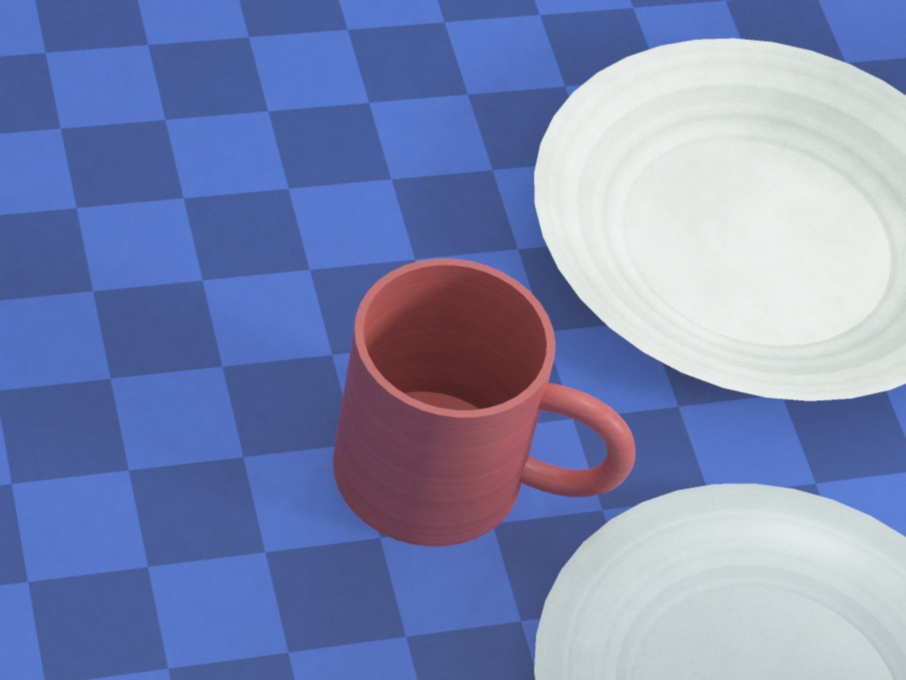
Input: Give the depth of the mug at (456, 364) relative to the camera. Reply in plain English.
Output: Relative to the camera, the mug at (456, 364) sits at a depth of 98.2 cm.
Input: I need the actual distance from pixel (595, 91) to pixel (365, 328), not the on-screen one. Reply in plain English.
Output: Straight-line distance, pixel (595, 91) to pixel (365, 328): 19.7 cm.
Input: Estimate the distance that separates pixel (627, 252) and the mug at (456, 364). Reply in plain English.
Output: The real-world distance between pixel (627, 252) and the mug at (456, 364) is approximately 10.6 cm.
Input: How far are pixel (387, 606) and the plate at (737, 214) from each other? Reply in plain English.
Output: Taking depth into account, pixel (387, 606) and the plate at (737, 214) are 23.9 cm apart.
